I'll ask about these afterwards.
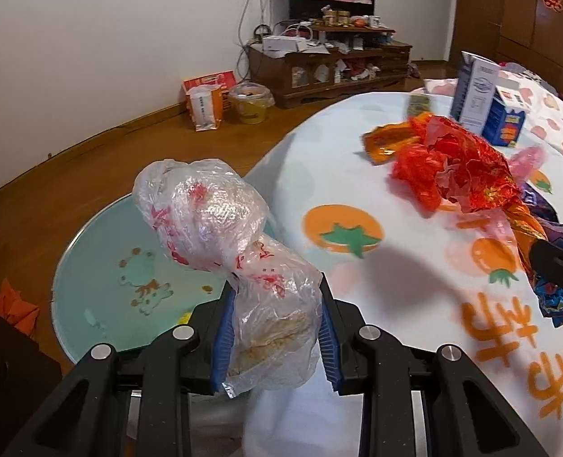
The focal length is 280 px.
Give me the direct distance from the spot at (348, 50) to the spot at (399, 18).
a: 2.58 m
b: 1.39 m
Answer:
b: 1.39 m
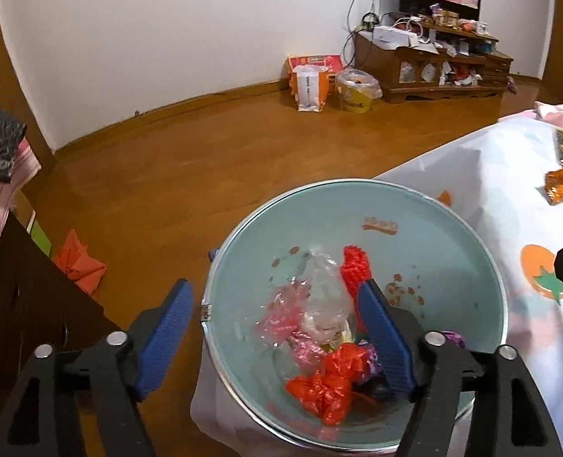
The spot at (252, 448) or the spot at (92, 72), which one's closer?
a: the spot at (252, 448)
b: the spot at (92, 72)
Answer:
a: the spot at (252, 448)
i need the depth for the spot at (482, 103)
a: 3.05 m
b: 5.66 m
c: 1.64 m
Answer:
c: 1.64 m
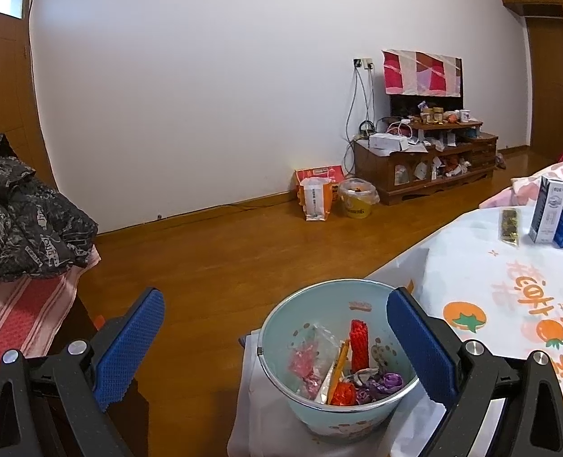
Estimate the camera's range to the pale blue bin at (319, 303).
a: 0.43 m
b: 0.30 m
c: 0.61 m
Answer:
a: 0.43 m
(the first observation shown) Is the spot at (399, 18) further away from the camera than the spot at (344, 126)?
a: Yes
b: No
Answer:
a: Yes
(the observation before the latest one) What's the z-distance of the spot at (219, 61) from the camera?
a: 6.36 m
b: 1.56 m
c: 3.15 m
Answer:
b: 1.56 m
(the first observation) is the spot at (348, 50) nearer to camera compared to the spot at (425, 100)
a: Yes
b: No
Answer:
b: No
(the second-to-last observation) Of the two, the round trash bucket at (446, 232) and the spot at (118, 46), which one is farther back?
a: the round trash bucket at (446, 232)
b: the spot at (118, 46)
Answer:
b: the spot at (118, 46)
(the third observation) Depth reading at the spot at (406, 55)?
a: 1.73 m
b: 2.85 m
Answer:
a: 1.73 m
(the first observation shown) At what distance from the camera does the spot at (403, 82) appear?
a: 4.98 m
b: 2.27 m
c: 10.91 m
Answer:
b: 2.27 m
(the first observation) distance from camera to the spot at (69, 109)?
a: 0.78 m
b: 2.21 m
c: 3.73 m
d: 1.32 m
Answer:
d: 1.32 m
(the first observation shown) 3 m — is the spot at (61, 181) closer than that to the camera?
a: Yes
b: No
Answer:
a: Yes
